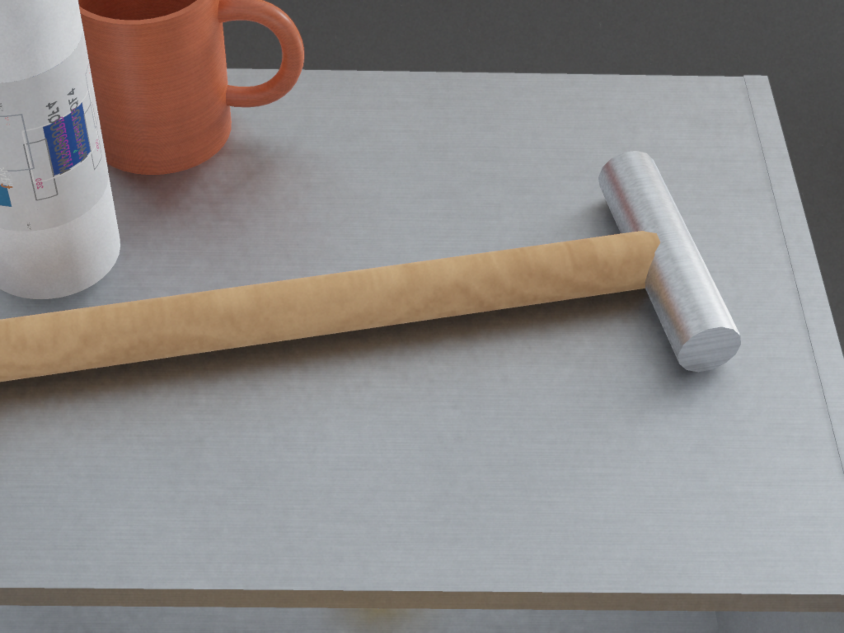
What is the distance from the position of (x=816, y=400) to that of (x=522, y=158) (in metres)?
0.18

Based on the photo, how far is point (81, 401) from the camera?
0.58 meters

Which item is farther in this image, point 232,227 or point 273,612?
point 273,612

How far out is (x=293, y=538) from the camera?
1.781 feet

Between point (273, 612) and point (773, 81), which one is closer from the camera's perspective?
point (273, 612)

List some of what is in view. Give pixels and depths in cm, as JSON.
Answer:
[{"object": "mug", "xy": [175, 77], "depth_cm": 64.3}]

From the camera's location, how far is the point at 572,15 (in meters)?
2.63

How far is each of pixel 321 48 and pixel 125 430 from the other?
2.04 m

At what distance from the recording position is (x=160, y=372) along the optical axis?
1.958 feet

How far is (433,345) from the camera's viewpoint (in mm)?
610

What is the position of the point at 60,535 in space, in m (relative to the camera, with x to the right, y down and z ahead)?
(-0.134, 0.081, 0.541)

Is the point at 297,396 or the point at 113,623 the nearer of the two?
the point at 297,396

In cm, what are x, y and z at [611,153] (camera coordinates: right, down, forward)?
(9.0, -7.8, 69.7)

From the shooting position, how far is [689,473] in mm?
568

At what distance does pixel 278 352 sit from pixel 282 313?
2.2cm

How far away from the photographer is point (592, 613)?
0.79m

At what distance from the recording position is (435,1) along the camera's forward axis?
8.689 feet

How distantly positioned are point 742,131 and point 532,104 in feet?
0.34
